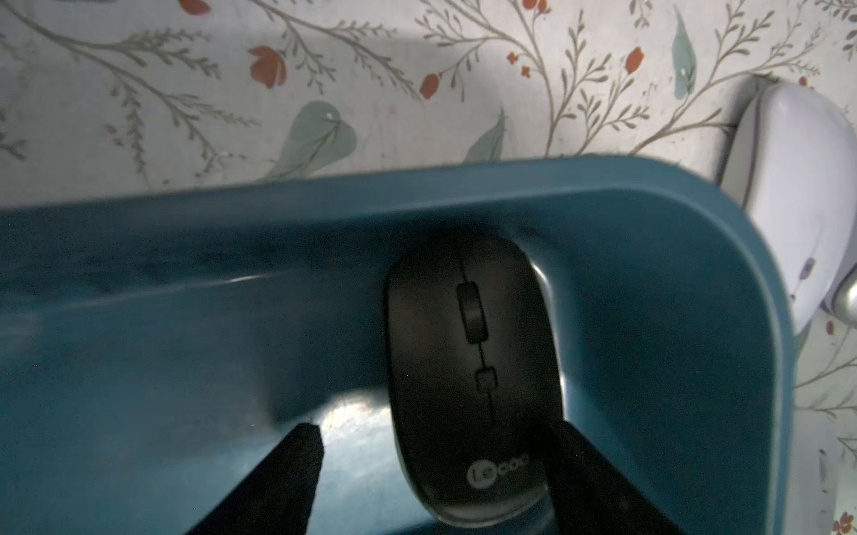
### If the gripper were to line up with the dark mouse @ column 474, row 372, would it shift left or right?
Right, I think.

